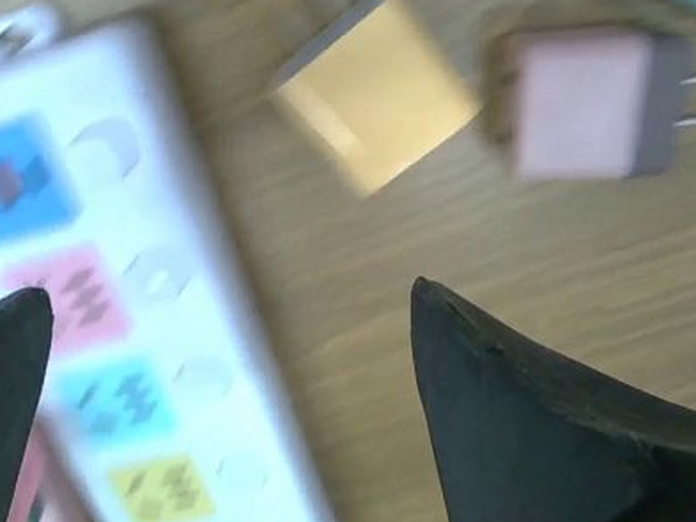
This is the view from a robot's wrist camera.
Prompt: Sideways direction to move the gripper away from the brown-pink plug at (587, 99)?
Response: Left.

Prompt: Could the fingertips reach the loose yellow plug at (378, 91) by traveling at most 1.3 in in a straight line? True or false?
Response: False.

Prompt: Which side is the white strip on compared to the loose yellow plug at (378, 91) in the image, right or left?
Response: Left.

